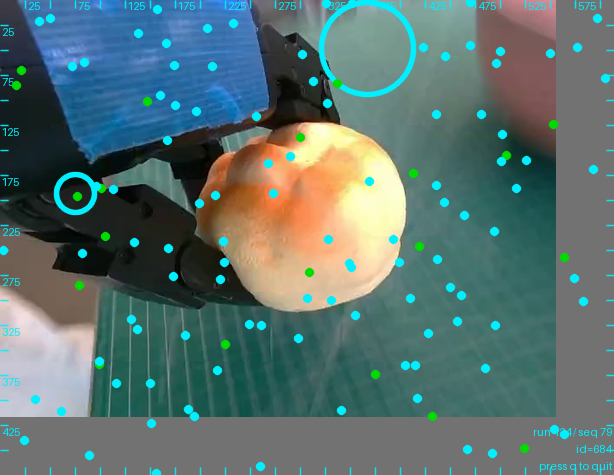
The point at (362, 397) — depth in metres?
Roughly 0.150 m
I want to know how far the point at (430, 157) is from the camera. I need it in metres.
Roughly 0.244 m
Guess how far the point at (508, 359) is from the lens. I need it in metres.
Roughly 0.151 m
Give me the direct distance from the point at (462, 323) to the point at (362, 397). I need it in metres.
Roughly 0.060 m
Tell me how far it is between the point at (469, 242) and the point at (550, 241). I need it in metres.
Roughly 0.042 m
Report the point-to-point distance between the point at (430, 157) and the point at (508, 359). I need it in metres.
Roughly 0.141 m
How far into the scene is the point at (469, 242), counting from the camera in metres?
Roughly 0.193 m
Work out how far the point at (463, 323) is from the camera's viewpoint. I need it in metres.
Roughly 0.164 m
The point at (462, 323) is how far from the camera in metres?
Roughly 0.164 m
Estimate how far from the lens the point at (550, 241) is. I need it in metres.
Roughly 0.187 m
